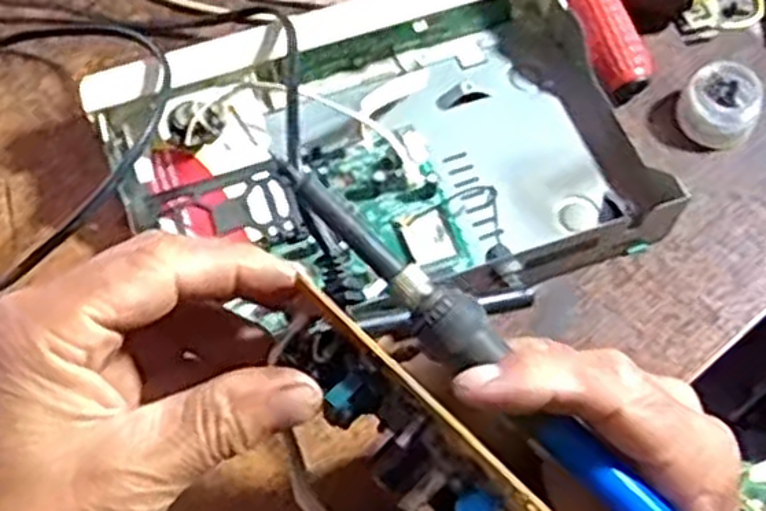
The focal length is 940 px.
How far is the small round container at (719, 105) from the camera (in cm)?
43.0
